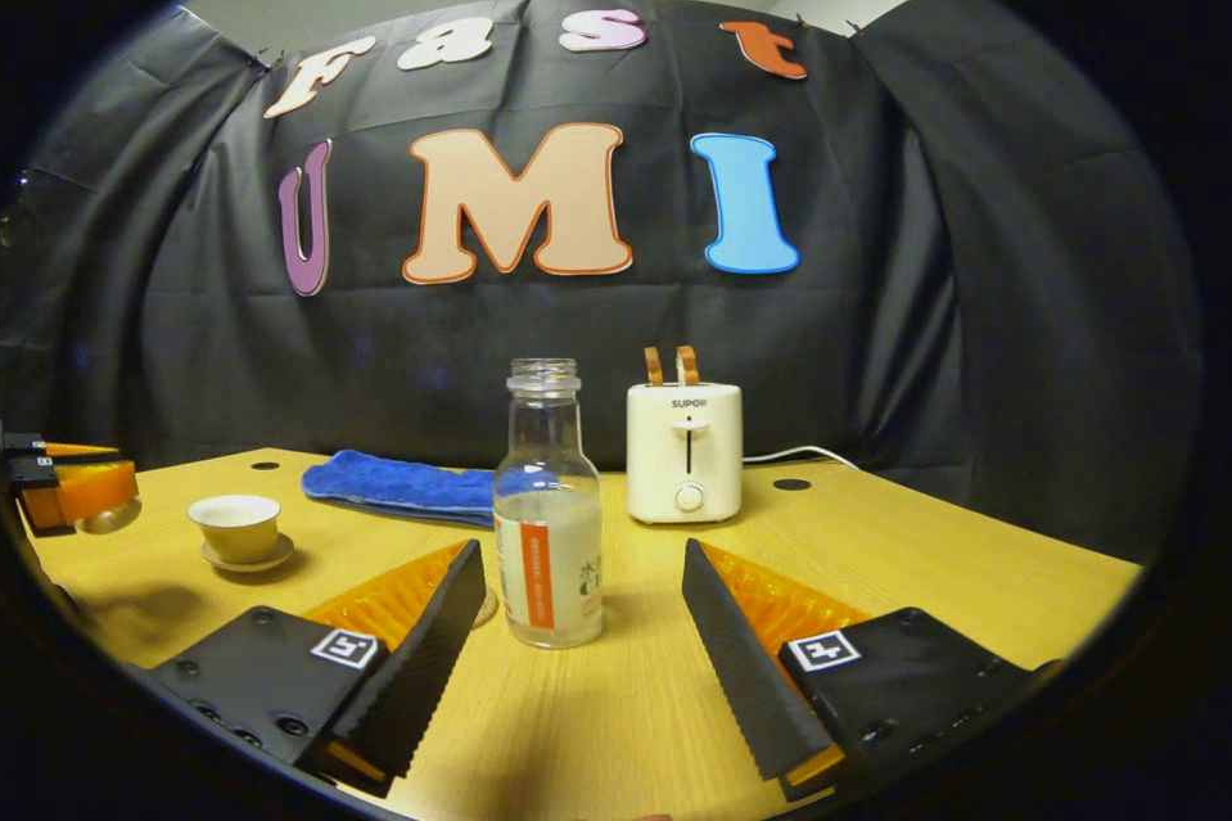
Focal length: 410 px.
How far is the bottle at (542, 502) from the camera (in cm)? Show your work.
Actual size ≈ 5.9 cm
Edge pixels: (493, 506), (600, 499)
Apparent size = √((600 - 493)² + (506 - 499)²) = 107 px
Distance from the camera = focal length × actual size / apparent size = 410 × 5.9 / 107 = 22.6 cm
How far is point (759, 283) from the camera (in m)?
0.618
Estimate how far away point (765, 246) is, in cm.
61.6
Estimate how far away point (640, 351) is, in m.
0.624
